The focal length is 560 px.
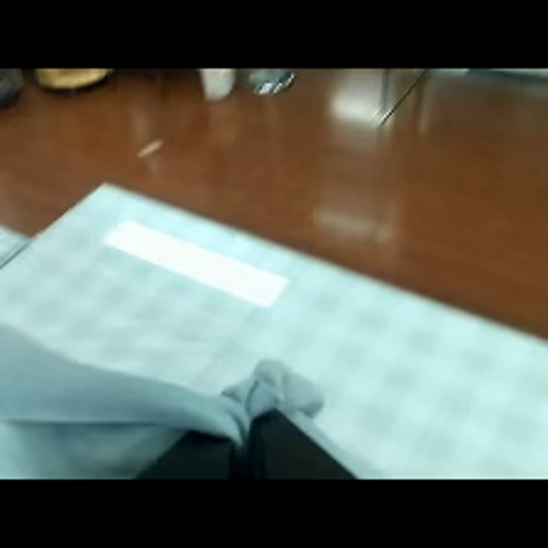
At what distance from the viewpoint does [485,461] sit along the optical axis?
0.690 meters

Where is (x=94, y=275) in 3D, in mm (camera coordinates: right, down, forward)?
(-249, -51, 970)

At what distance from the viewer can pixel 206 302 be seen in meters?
0.902

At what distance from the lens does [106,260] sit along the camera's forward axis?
99.2cm

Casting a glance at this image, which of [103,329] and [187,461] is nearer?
[187,461]

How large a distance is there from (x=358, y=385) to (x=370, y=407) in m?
0.037

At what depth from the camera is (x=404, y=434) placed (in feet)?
2.369

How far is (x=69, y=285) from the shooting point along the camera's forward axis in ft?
3.150

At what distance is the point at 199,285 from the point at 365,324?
0.910ft

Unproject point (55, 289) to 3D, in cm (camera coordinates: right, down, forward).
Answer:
(-31.2, -2.5, 95.7)

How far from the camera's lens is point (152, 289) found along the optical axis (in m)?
0.931

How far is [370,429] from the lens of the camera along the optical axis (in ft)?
2.400

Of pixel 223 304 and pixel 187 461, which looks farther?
pixel 223 304

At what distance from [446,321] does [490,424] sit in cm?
17.1

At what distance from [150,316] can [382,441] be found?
0.401 metres

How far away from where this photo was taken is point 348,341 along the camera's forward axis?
824 millimetres

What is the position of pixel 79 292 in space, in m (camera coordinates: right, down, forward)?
(-0.268, -0.020, 0.948)

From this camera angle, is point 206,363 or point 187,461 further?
point 206,363

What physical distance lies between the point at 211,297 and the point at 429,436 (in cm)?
38.9

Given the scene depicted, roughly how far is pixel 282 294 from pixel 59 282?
0.385m

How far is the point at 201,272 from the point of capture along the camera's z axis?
0.949m
